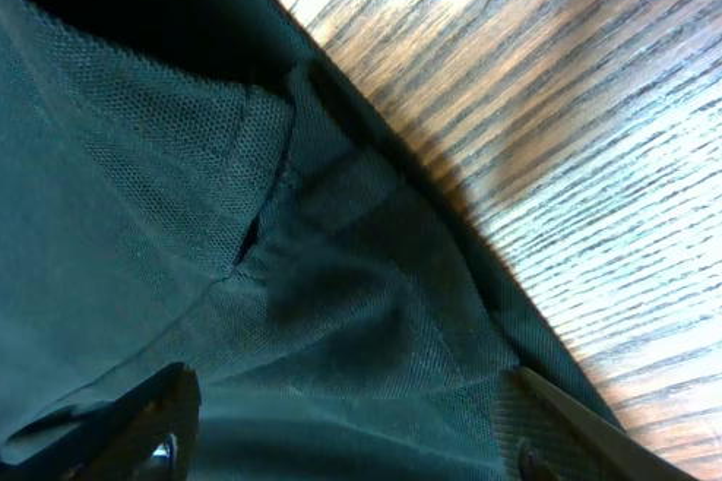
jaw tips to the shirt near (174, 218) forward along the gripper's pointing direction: 3.8 cm
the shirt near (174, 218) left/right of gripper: Left
